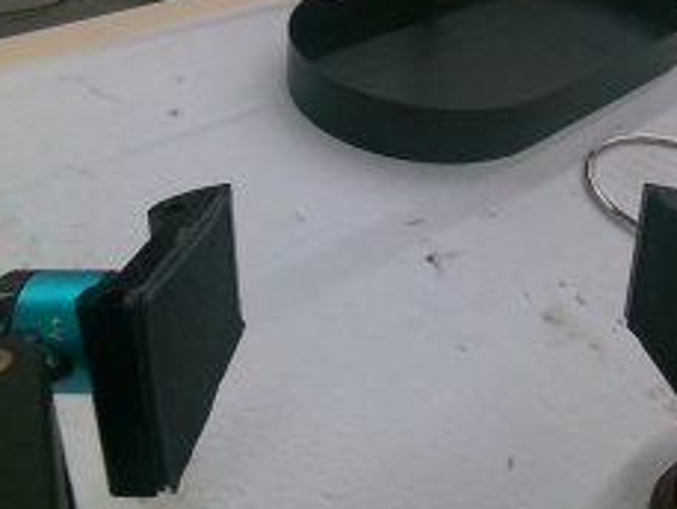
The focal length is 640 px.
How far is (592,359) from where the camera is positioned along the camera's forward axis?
22.2 centimetres

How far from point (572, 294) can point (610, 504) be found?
0.273 feet

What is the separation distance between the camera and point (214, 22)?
1.315 ft

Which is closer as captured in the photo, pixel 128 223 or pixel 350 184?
pixel 128 223

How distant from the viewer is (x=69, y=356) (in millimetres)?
81

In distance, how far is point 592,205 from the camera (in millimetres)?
285

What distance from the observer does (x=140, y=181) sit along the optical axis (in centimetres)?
28.3

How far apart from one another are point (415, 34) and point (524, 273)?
0.212 meters

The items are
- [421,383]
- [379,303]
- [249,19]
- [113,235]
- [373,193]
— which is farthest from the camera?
[249,19]

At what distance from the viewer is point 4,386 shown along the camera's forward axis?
0.066 metres

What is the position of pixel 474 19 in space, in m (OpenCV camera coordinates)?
(0.093, -0.160, 0.425)

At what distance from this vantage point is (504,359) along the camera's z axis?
221 mm

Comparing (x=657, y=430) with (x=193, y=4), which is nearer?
(x=657, y=430)

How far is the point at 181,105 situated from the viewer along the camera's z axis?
331 mm

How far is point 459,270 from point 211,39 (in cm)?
22.7

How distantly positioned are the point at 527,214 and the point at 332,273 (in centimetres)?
9.4

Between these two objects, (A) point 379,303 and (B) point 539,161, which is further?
(B) point 539,161

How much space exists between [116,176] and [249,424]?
140mm

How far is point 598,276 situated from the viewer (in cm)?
25.2

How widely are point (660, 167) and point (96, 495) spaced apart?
0.283 meters

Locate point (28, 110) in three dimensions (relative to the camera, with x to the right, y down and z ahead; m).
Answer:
(-0.152, -0.071, 0.320)

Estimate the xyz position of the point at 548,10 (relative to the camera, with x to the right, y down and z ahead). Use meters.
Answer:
(0.152, -0.176, 0.446)

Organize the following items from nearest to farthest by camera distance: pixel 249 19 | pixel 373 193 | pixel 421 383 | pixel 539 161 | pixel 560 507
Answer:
pixel 560 507 → pixel 421 383 → pixel 373 193 → pixel 539 161 → pixel 249 19
